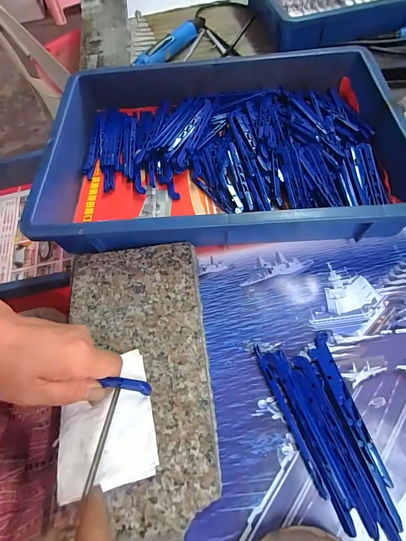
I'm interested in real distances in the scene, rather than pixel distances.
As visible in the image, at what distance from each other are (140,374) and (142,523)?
101mm

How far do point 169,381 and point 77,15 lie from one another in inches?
103.48

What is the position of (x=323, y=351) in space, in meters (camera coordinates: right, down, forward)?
(0.117, 0.076, 0.312)

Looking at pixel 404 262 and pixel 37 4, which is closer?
pixel 404 262

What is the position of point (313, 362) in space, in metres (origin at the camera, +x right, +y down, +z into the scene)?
(0.104, 0.084, 0.305)

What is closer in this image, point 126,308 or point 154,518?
point 154,518

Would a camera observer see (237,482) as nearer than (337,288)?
Yes

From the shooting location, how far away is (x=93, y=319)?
1.044 ft

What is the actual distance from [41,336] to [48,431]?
0.186 m

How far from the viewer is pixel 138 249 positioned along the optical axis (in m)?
0.348

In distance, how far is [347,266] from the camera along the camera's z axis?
13.80 inches

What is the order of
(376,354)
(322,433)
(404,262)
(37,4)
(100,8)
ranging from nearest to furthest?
(322,433)
(376,354)
(404,262)
(100,8)
(37,4)

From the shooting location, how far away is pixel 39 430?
36.5 cm

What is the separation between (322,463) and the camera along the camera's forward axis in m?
0.278

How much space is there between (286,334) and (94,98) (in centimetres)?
43.6

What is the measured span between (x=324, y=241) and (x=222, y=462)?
24.8 centimetres

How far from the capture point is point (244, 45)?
1.804 feet

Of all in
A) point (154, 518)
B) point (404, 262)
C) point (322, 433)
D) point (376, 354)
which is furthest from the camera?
point (404, 262)

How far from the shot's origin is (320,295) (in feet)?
1.117

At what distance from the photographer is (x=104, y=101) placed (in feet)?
1.473

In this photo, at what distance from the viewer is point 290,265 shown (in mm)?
356

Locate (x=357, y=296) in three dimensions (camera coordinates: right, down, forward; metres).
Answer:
(0.166, 0.025, 0.336)

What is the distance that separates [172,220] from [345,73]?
0.371m
